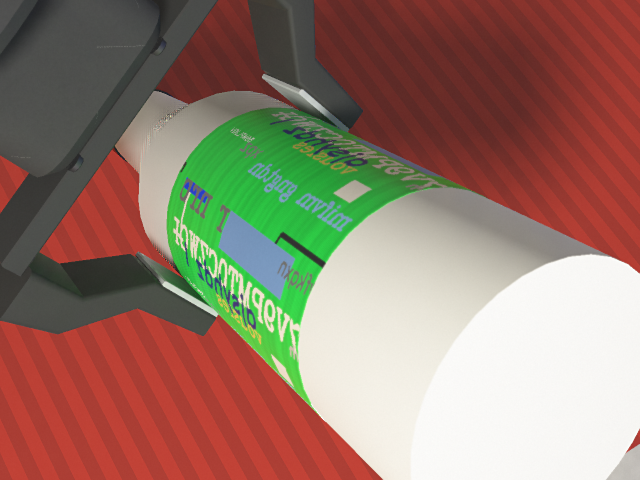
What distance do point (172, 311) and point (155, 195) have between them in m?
0.03

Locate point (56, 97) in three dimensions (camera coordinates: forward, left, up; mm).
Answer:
(204, 60, 32)

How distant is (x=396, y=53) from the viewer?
1.451 feet

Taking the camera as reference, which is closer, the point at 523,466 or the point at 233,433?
the point at 523,466

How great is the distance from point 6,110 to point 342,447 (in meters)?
0.21

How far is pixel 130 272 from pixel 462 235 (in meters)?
0.11

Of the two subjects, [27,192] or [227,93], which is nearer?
[27,192]

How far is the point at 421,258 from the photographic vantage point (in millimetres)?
163

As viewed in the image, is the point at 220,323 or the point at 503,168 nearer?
the point at 220,323

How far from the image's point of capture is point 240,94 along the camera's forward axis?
260 mm

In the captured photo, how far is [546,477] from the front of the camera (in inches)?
6.76

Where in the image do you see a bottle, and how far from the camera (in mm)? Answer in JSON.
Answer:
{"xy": [394, 293], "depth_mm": 161}

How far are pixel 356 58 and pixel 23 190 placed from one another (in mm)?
246

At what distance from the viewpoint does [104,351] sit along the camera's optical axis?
38.1 cm

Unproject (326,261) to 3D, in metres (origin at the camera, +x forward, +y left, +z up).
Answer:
(0.179, -0.001, -0.004)

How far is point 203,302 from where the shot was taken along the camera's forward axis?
24.4cm

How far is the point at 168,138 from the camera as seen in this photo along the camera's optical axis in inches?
9.92

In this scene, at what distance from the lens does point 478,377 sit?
152 mm
